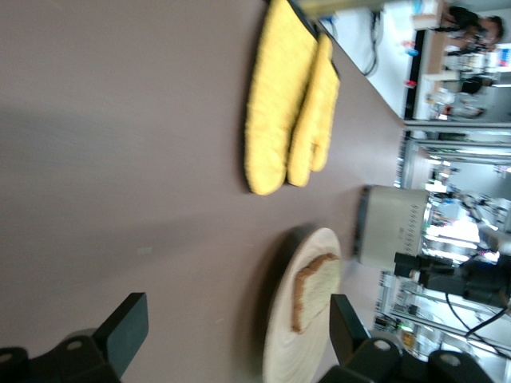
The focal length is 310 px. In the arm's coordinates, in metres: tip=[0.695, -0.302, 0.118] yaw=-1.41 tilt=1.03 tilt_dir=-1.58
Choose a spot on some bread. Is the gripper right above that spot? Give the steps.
Bread: at (316, 281)
Where the gripper would land: (101, 261)
Offset right in the picture ≈ 0.357 m
Offset up in the picture ≈ -0.179 m
Picture right, in the arm's axes = (cos(yaw), sin(yaw)) = (cos(-1.41), sin(-1.41)) = (0.160, -0.987)
Picture up, in the arm's axes = (-sin(yaw), cos(yaw)) = (0.987, 0.160)
Move = offset right * picture right + offset up * picture up = 0.357 * (0.160, -0.987) + (-0.179) * (0.987, 0.160) = (-0.120, -0.381) m
Goal = tip + move = (0.695, -0.302) + (-0.120, -0.381) = (0.575, -0.683) m
Distance to move = sqrt((-0.120)^2 + (-0.381)^2) = 0.399 m
Lined up (within 0.02 m)? 0.399 >= 0.02, so no
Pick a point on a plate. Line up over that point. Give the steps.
Plate: at (291, 358)
Where the gripper would land: (101, 261)
Offset right in the picture ≈ 0.298 m
Offset up in the picture ≈ -0.307 m
Picture right, in the arm's axes = (cos(yaw), sin(yaw)) = (cos(-1.41), sin(-1.41)) = (0.160, -0.987)
Picture up, in the arm's axes = (-sin(yaw), cos(yaw)) = (0.987, 0.160)
Move = offset right * picture right + offset up * picture up = 0.298 * (0.160, -0.987) + (-0.307) * (0.987, 0.160) = (-0.255, -0.343) m
Goal = tip + move = (0.695, -0.302) + (-0.255, -0.343) = (0.440, -0.645) m
Distance to move = sqrt((-0.255)^2 + (-0.343)^2) = 0.427 m
Lined up before the move (within 0.02 m)? 0.427 >= 0.02, so no
